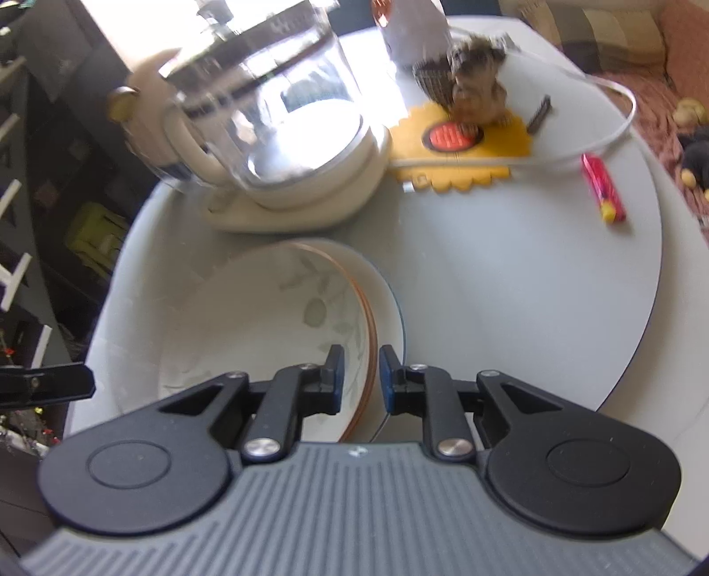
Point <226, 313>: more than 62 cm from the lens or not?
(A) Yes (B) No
B
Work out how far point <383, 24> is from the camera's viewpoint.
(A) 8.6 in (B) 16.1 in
B
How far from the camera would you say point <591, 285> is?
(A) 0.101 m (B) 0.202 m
B
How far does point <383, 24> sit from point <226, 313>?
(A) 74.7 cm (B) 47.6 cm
B
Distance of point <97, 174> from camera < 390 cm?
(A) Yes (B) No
A
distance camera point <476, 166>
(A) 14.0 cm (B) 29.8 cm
B
